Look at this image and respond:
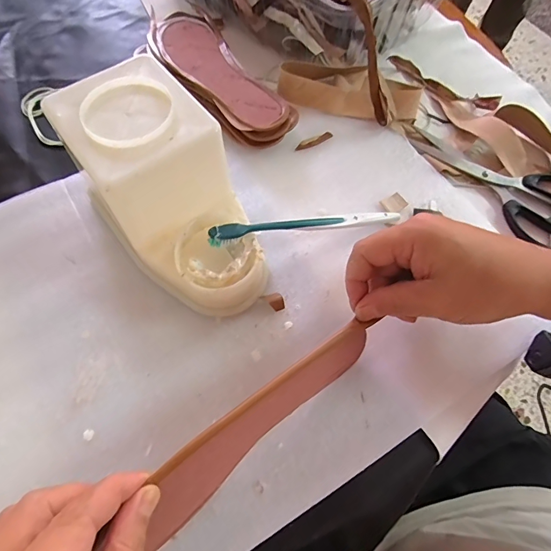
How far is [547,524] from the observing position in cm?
39.1

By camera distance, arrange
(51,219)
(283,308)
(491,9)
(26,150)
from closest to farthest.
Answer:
(283,308), (51,219), (26,150), (491,9)

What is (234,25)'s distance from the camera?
0.526 metres

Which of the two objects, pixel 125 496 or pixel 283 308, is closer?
pixel 125 496

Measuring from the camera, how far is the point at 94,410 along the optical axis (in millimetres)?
298

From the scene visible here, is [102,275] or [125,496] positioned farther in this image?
[102,275]

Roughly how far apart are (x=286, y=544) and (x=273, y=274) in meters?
0.206

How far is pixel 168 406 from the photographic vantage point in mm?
303

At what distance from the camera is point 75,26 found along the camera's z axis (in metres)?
0.529

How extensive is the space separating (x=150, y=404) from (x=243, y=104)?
30.8 cm

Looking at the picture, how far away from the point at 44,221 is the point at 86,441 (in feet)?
0.690

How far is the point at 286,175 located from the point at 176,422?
26.0cm

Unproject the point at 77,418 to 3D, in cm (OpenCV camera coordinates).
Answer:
(-15.1, 10.9, 29.5)

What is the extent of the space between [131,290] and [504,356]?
327 mm

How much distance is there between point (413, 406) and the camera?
1.009 feet

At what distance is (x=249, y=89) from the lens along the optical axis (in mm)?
420

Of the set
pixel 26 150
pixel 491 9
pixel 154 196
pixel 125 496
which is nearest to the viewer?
pixel 125 496

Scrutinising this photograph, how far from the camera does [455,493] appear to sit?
0.447 metres

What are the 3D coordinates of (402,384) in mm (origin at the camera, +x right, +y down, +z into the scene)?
(102, 88, 313)

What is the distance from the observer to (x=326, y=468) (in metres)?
0.282

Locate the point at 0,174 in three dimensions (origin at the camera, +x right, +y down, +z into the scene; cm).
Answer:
(-29.0, -10.7, 40.9)

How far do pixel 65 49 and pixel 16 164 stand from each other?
0.198m

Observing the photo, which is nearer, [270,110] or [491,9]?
[270,110]
